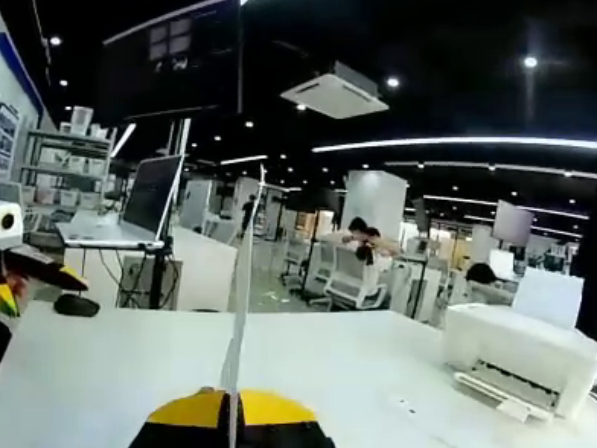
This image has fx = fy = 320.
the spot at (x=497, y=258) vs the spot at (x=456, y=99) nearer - The spot at (x=497, y=258).
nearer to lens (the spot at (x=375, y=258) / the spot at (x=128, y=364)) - The spot at (x=128, y=364).
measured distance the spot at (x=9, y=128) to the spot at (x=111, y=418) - 4.29m.
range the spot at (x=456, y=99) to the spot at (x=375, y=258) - 2.04m.
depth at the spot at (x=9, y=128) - 2.65m.
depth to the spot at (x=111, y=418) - 0.27m.
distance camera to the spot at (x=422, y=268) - 3.35m.
